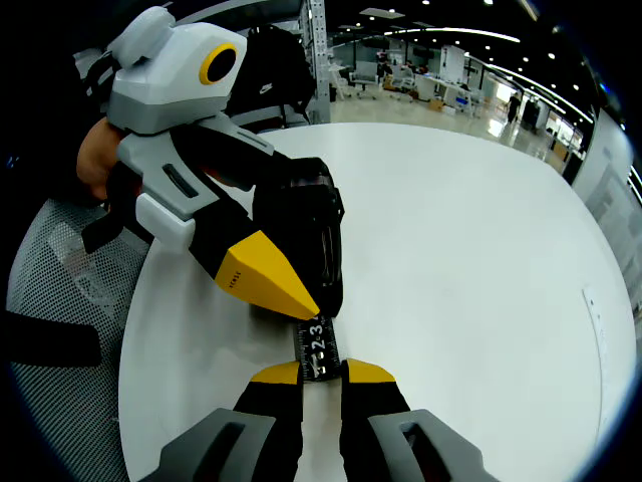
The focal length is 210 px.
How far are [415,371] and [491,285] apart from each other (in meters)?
0.109

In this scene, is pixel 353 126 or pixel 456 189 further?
pixel 353 126

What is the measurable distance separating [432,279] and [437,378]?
0.079 m

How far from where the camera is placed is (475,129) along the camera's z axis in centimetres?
249.0

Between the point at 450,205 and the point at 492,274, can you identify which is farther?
the point at 450,205

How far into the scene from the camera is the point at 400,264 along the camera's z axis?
16.8cm

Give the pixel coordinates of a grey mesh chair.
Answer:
[60,291]

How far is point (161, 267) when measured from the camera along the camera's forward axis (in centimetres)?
18.0

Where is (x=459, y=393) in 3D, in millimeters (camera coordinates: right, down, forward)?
(96, 96, 103)

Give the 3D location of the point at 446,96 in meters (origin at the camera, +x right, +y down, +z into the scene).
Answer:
(2.441, -3.154, 2.770)

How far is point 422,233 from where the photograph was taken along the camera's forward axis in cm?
18.6

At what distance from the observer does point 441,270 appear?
0.533 ft

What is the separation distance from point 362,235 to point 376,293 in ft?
0.189

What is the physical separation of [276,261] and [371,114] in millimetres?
3236

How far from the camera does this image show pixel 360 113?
8.321ft

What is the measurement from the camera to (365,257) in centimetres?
17.4

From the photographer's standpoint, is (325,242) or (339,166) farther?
(339,166)

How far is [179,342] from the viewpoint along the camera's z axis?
0.134 meters
